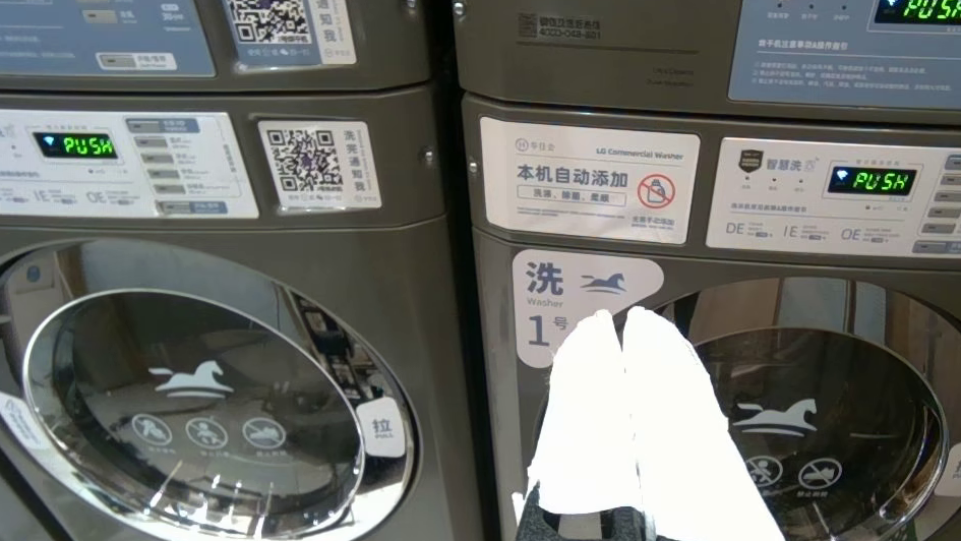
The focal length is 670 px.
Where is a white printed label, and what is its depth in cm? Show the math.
Position in the image: (592, 182)
Endpoints: (483, 172), (693, 190)
Size in pixels = √((693 − 483)² + (190 − 172)²) = 211 px
Real size ≈ 18.9 cm
Depth = focal length × real size / size in pixels = 670 × 18.9 / 211 = 60.0 cm
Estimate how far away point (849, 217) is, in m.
0.587
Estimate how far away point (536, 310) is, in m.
0.695
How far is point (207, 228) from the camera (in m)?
0.659
